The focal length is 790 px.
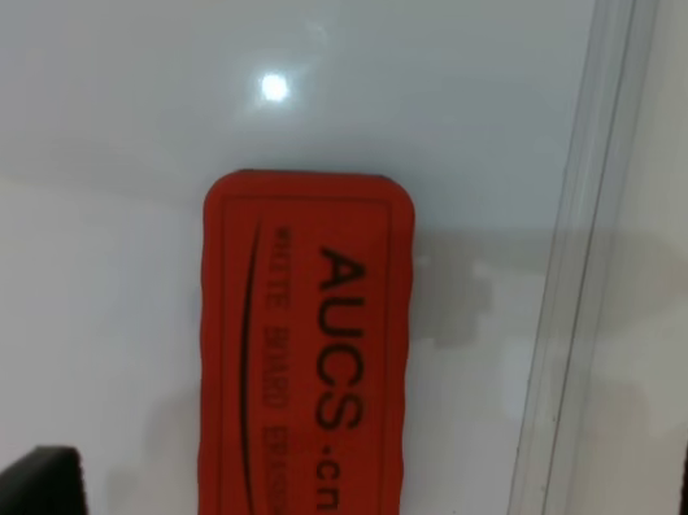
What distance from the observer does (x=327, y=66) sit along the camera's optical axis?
231 millimetres

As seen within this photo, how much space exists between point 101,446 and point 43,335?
3.8 centimetres

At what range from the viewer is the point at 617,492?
0.249 m

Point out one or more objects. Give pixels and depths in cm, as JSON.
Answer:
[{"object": "eraser", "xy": [304, 359], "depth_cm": 22.1}]

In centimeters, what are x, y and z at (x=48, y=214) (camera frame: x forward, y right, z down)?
(23.4, -8.6, -1.2)

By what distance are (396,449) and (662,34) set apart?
5.67 inches

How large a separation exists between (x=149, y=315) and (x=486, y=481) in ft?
0.378

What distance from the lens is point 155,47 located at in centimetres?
22.9

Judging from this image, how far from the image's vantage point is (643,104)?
0.774ft

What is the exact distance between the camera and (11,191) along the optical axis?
9.17 inches

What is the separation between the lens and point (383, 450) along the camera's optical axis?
0.734 ft

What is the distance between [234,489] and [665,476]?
0.135m

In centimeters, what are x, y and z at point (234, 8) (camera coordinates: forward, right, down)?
(22.9, -3.1, -7.1)

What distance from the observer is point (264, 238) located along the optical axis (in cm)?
21.8

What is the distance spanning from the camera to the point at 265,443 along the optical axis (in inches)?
8.76
